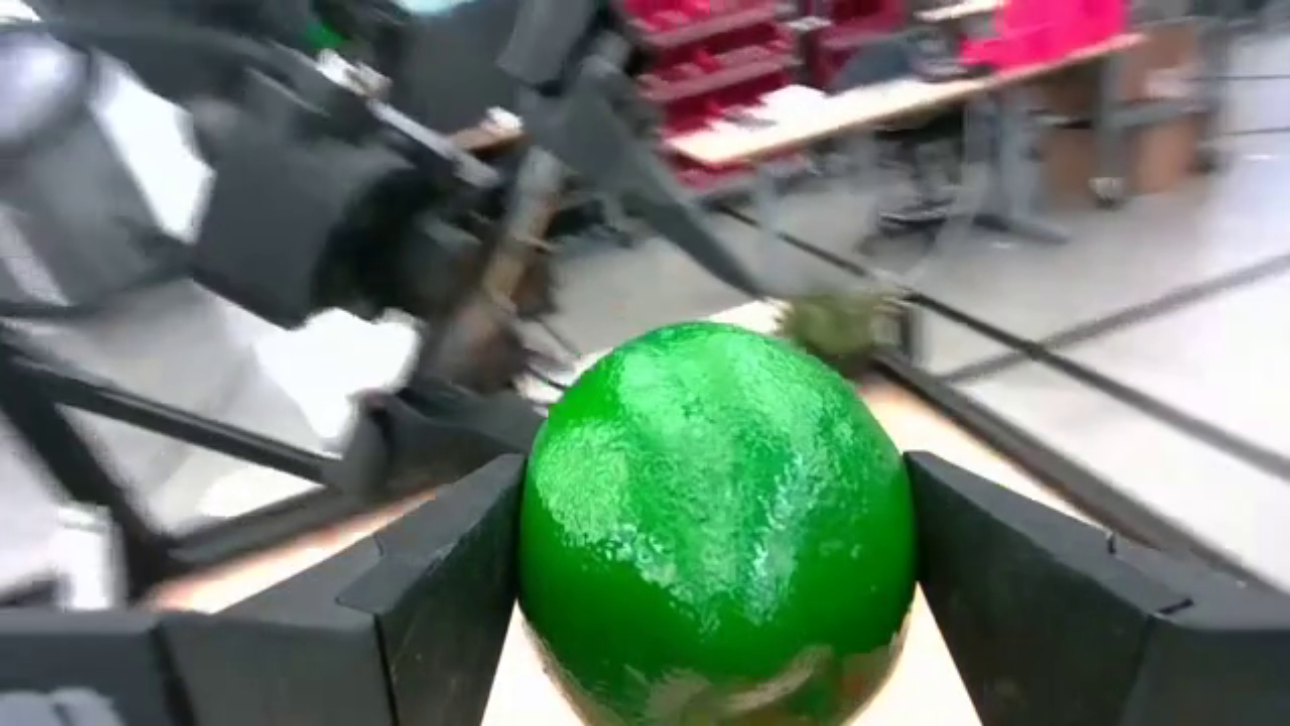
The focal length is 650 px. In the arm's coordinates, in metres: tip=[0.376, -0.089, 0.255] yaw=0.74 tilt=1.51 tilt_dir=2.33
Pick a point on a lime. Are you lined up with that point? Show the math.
Lime: at (716, 513)
Going straight down, the gripper lands at: (711, 476)
Offset right in the image ≈ 0.001 m
Offset up in the image ≈ -0.027 m
Image right, in the arm's axes = (cos(yaw), sin(yaw)) = (cos(0.74), sin(0.74)) = (0.738, 0.674)
Image up, in the arm's axes = (-sin(yaw), cos(yaw)) = (-0.674, 0.738)
Move = offset right * image right + offset up * image up = 0.001 * (0.738, 0.674) + (-0.027) * (-0.674, 0.738) = (0.019, -0.019) m
Target = tip + move = (0.376, -0.089) + (0.019, -0.019) = (0.395, -0.108) m
Length of the move = sqrt(0.019^2 + (-0.019)^2) = 0.027 m
Lined up (within 0.02 m)? 0.027 >= 0.02, so no
